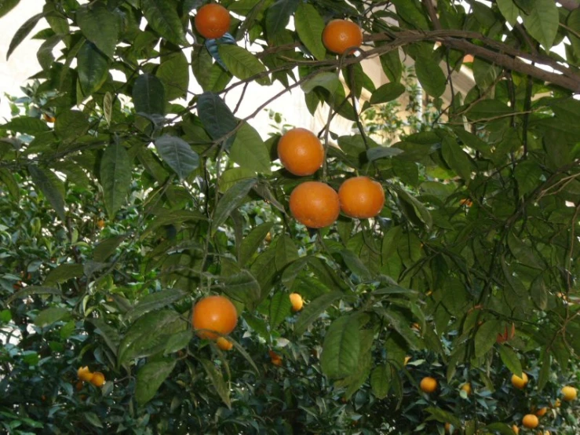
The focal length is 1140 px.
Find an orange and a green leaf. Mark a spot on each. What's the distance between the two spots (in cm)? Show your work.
Orange: at (315, 204), depth ≈ 153.0 cm
Green leaf: at (115, 177), depth ≈ 155.0 cm
Offset in the image plane ≈ 27.4 cm
Depth offset = 155.0 − 153.0 = 2.0 cm
Straight-line distance = √(offset in the image plane² + depth offset²) = √(27.4² + 2.0²) = 27.5 cm
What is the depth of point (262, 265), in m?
1.933
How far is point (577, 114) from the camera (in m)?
2.049
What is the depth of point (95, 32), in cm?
158.0
